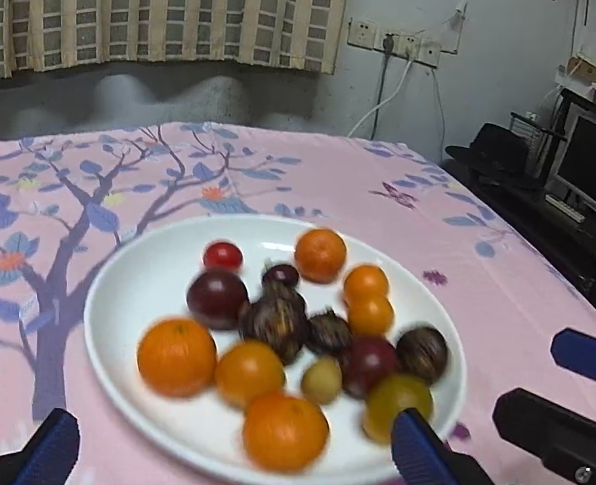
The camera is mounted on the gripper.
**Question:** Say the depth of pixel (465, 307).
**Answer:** about 0.354 meters

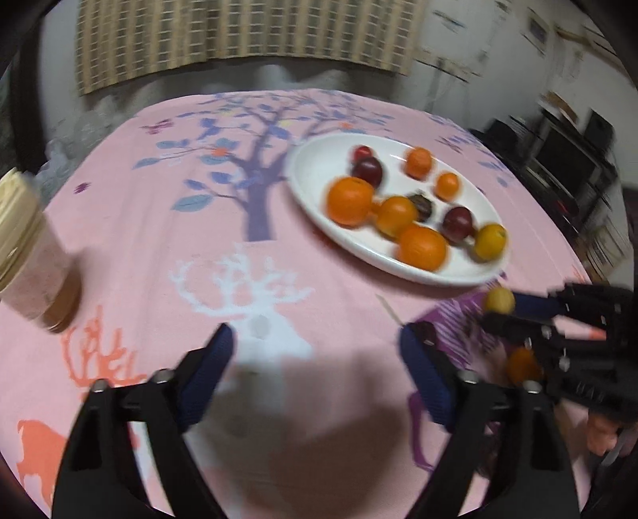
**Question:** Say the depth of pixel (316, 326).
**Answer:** about 0.159 meters

